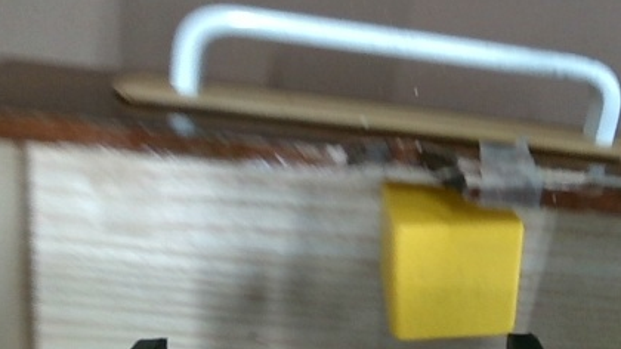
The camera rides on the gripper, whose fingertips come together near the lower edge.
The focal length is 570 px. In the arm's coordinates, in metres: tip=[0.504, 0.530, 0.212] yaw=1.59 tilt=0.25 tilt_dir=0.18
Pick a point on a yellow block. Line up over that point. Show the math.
Yellow block: at (451, 258)
Where the gripper would land: (341, 199)
Gap right in the picture ≈ 0.039 m
Gap up in the picture ≈ 0.001 m
Picture right, in the arm's axes = (cos(yaw), sin(yaw)) = (cos(1.59), sin(1.59)) = (-0.019, 1.000)
Picture up, in the arm's axes = (-sin(yaw), cos(yaw)) = (-1.000, -0.019)
Move = gap right × picture right + gap up × picture up = 0.039 × (-0.019, 1.000) + 0.001 × (-1.000, -0.019) = (-0.002, 0.039) m
Goal = tip + move = (0.504, 0.530) + (-0.002, 0.039) = (0.502, 0.569) m
Length of the move = √((-0.002)² + 0.039²) = 0.039 m
Lined up before moving (within 0.02 m)? 0.039 ≥ 0.02, so no
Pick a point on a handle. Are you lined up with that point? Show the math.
Handle: at (207, 24)
Where the gripper would land: (341, 199)
Gap right in the picture ≈ -0.043 m
Gap up in the picture ≈ 0.081 m
Picture right, in the arm's axes = (cos(yaw), sin(yaw)) = (cos(1.59), sin(1.59)) = (-0.019, 1.000)
Picture up, in the arm's axes = (-sin(yaw), cos(yaw)) = (-1.000, -0.019)
Move = gap right × picture right + gap up × picture up = -0.043 × (-0.019, 1.000) + 0.081 × (-1.000, -0.019) = (-0.080, -0.045) m
Goal = tip + move = (0.504, 0.530) + (-0.080, -0.045) = (0.424, 0.485) m
Length of the move = √((-0.080)² + (-0.045)²) = 0.092 m
Lined up (within 0.02 m)? 0.092 ≥ 0.02, so no
